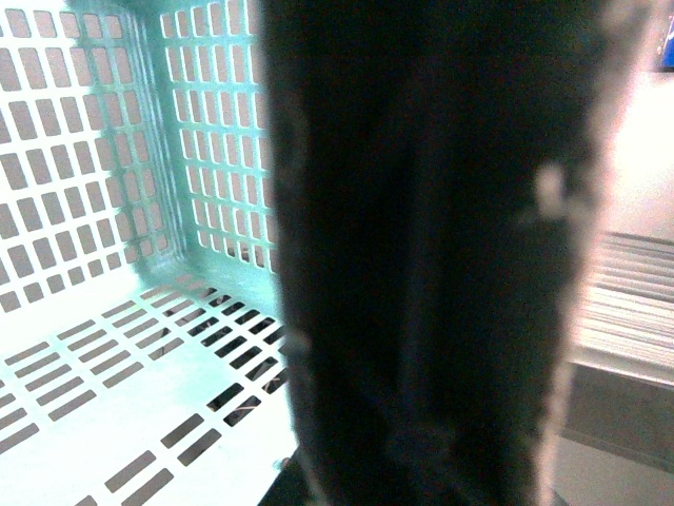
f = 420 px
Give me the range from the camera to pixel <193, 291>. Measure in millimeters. Pixel <193, 291> appears at a camera distance of 317 mm.
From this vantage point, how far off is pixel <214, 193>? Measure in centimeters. Looking through the camera, pixel <214, 193> is about 30.4 cm away.
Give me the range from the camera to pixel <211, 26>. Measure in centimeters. The distance from the camera to pixel <211, 26> is 25.1 cm.
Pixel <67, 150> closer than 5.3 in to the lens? nope
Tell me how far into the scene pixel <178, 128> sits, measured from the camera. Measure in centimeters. In camera coordinates, pixel <178, 128> has a depth of 29.4 cm.
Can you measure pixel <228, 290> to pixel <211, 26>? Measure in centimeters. Pixel <228, 290> and pixel <211, 26> sit about 17.6 cm from each other.
